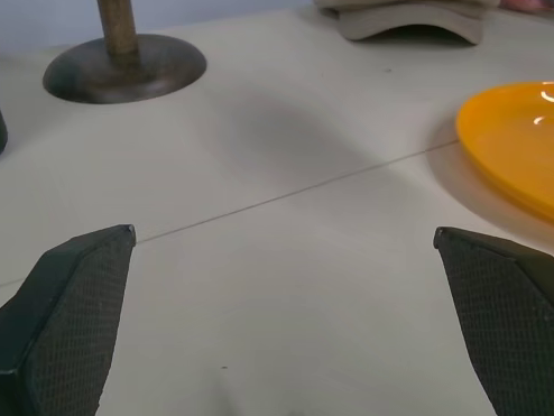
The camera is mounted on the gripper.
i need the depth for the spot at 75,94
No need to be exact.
15 inches.
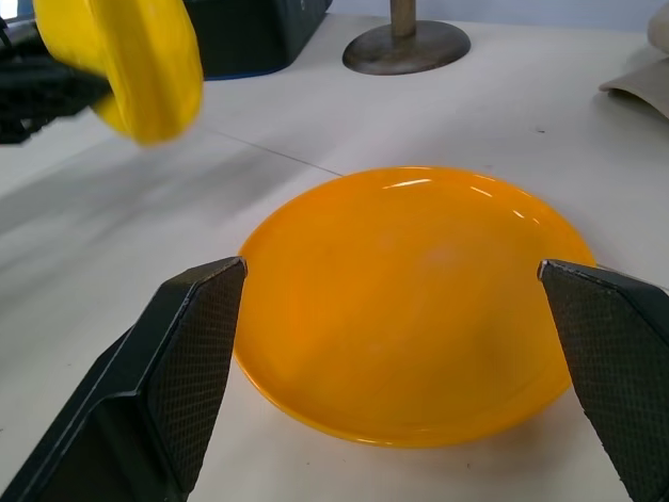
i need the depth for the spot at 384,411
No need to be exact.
7 inches.
